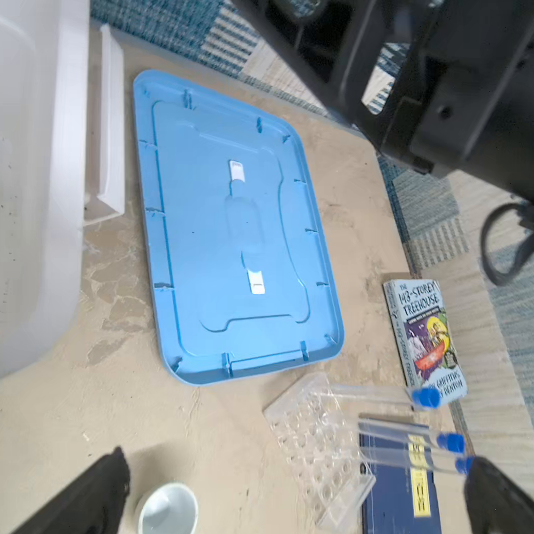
> Does a push to the right in the image carry the blue lid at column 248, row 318 away from or toward the blue book?
toward
> If this image were displayed normally, would the blue book show up on the left or right half?
right
> If the image is covered over from the top downward, is the blue book hidden before the blue lid?
no
